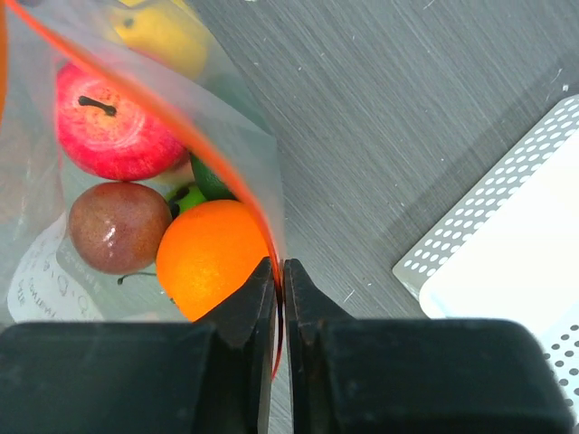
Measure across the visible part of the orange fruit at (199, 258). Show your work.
Real size ≈ 5.9 cm
Edge pixels: (164, 288), (252, 216)
Size in the image = √((252 - 164)² + (288 - 216)²) = 114 px
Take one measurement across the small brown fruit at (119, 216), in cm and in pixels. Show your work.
Real size ≈ 5.1 cm
Edge pixels: (97, 269), (134, 183)
Size in the image = √((134 - 97)² + (269 - 183)²) = 94 px
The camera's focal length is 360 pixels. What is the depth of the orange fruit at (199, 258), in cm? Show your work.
Distance = focal length · real size / size in the image = 360 · 5.9 / 114 = 18.6 cm
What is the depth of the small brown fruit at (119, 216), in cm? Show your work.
Distance = focal length · real size / size in the image = 360 · 5.1 / 94 = 19.5 cm
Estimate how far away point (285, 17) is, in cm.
33.9
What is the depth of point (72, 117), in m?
0.180
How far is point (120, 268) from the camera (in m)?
0.189
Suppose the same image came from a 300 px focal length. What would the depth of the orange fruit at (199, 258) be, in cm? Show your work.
Distance = focal length · real size / size in the image = 300 · 5.9 / 114 = 15.5 cm
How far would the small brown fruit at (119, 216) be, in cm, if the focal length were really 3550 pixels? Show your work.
Distance = focal length · real size / size in the image = 3550 · 5.1 / 94 = 192.6 cm
